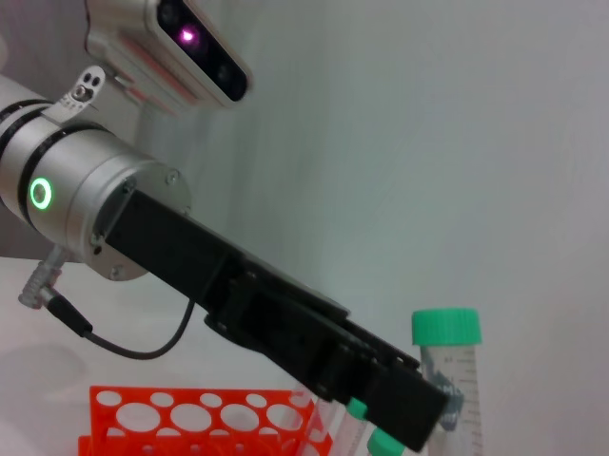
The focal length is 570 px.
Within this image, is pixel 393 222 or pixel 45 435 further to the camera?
pixel 393 222

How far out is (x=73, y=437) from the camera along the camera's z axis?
442 mm

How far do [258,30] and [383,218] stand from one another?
0.435 meters

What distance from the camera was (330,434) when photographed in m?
0.403

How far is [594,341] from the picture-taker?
1.373ft

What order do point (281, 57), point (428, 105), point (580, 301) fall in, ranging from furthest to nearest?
point (281, 57) > point (428, 105) > point (580, 301)

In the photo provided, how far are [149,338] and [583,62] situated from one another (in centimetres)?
47.7

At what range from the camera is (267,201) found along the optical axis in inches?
32.72

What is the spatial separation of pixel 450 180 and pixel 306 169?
0.823 ft

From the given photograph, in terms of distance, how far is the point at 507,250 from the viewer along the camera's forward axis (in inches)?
19.26

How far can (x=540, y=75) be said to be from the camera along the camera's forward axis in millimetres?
488

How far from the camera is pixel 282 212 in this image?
0.799 meters

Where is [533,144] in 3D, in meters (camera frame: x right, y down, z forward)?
(0.185, -0.071, 0.484)

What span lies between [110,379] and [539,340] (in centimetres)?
36.8

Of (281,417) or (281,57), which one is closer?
(281,417)

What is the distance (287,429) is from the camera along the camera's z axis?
42.7 centimetres

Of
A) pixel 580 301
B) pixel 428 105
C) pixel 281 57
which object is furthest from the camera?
pixel 281 57

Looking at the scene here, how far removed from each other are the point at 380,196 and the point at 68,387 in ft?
1.176

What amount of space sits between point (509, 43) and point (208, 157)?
0.599 metres

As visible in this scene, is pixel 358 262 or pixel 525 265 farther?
pixel 358 262

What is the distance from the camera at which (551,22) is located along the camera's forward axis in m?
0.487

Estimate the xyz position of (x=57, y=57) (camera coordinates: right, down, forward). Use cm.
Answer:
(-41.3, -28.1, 94.8)

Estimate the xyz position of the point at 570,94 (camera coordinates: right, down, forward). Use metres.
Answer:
(0.206, -0.108, 0.463)
